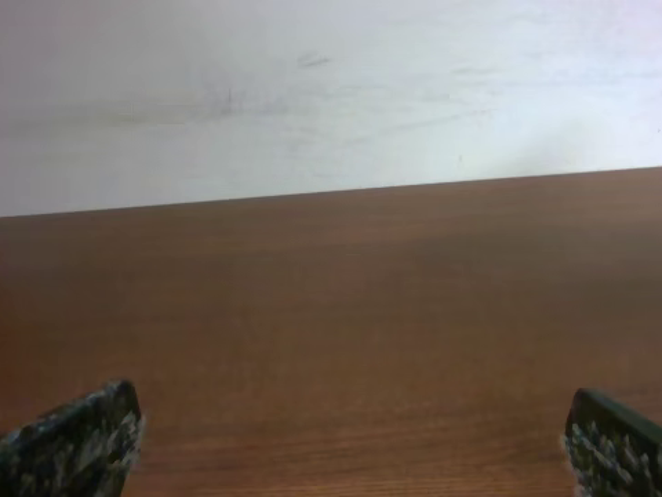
Of the spot at pixel x=530, y=72 and the spot at pixel x=173, y=205, which has the smaller depth?
(A) the spot at pixel x=173, y=205
(B) the spot at pixel x=530, y=72
Answer: (B)
How far is the spot at pixel x=482, y=372 from me, looking through this camera?
(A) 317 mm
(B) 573 mm
Answer: (A)
Depth-wise, the spot at pixel x=295, y=122 or the spot at pixel x=207, y=265: which comes first?
(A) the spot at pixel x=207, y=265
(B) the spot at pixel x=295, y=122
Answer: (A)
Which is farther out, the spot at pixel x=345, y=120 or the spot at pixel x=487, y=376?
(A) the spot at pixel x=487, y=376
(B) the spot at pixel x=345, y=120
Answer: (B)
Q: distance between the spot at pixel x=173, y=205 and the spot at pixel x=487, y=376?
(A) 1059 mm
(B) 2234 mm
(C) 4712 mm
(D) 502 mm
Answer: (D)
